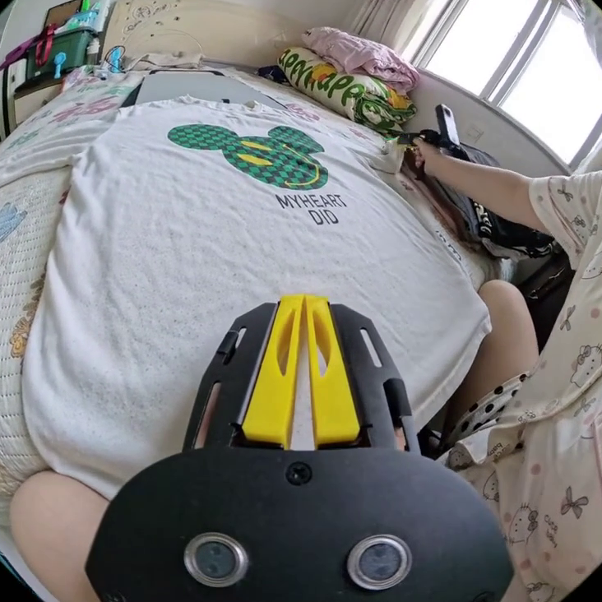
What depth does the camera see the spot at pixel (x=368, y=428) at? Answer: Approximately 63 millimeters.
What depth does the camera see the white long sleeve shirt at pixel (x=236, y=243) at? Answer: Approximately 287 millimeters.
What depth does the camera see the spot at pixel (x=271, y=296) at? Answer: Approximately 263 millimeters.
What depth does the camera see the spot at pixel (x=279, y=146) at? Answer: Approximately 508 millimeters.
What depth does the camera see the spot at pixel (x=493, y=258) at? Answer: Approximately 777 millimeters.
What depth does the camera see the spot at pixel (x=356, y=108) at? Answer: Approximately 1366 millimeters.
